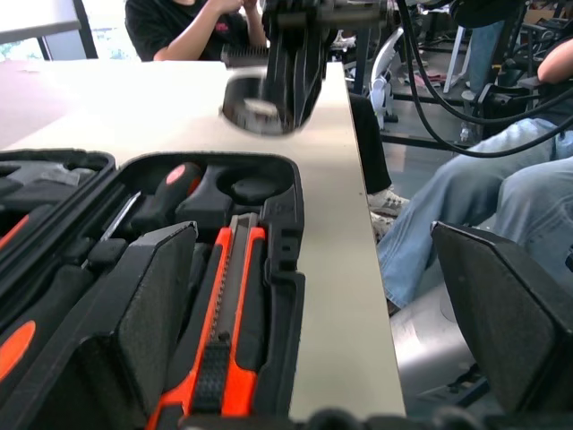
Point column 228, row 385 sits 0.131 meters from the camera.
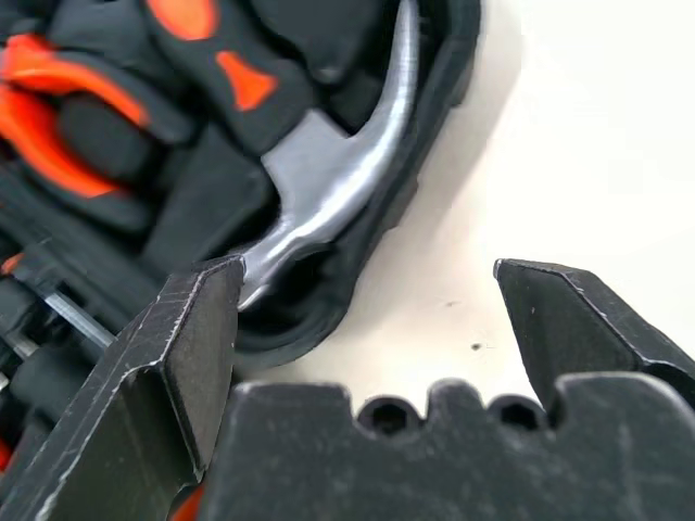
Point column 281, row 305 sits 0.141 meters from the camera.
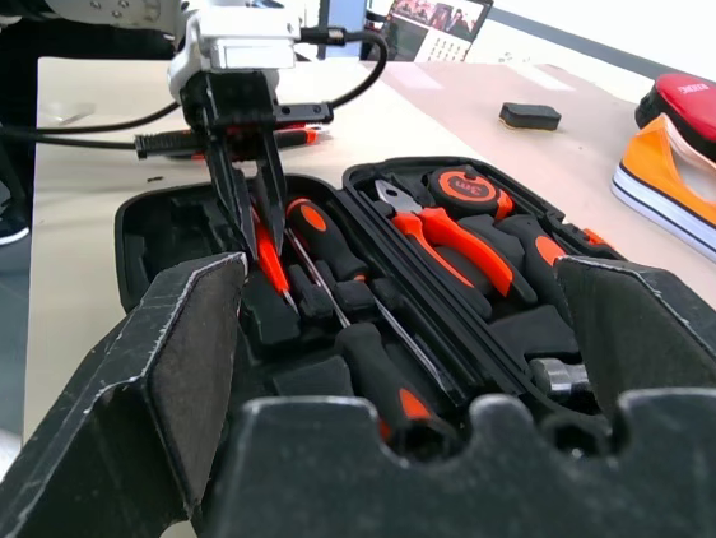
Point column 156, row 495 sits 0.066 meters from the camera.
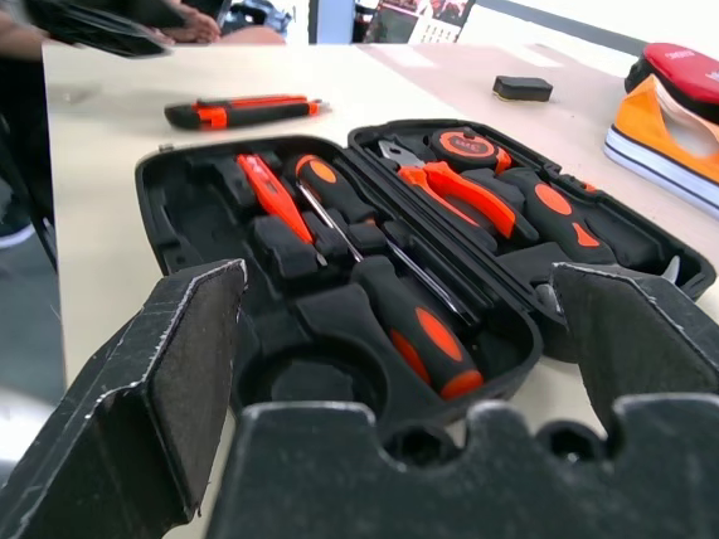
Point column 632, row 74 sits 0.554 meters from the camera.
